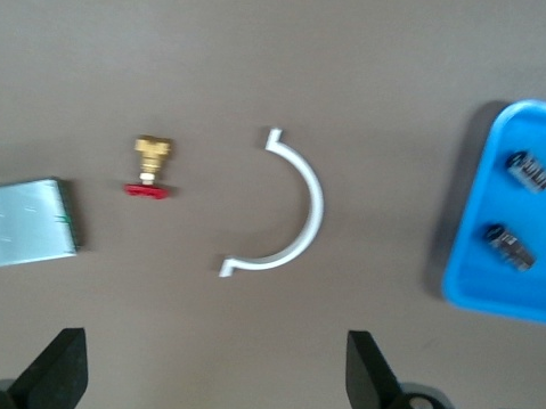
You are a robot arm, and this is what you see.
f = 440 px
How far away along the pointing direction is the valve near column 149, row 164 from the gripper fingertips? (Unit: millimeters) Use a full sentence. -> The valve near column 149, row 164 lies ahead of the gripper tips, along the gripper axis, by 368 millimeters.
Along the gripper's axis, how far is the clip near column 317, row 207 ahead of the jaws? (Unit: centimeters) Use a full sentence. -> Depth-wise, along the approach, the clip near column 317, row 207 lies in front of the fingers by 37.6 centimeters.
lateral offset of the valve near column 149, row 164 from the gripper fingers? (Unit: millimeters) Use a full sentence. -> Relative to the jaws, the side-to-side position of the valve near column 149, row 164 is 103 millimeters left.
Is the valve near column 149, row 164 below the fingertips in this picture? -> No.
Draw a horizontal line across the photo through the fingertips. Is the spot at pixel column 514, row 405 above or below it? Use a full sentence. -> In the photo, the spot at pixel column 514, row 405 is below the fingertips.
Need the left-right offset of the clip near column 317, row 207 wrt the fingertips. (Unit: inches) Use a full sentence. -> Measured sideways from the fingers, the position of the clip near column 317, row 207 is 3.9 inches right.
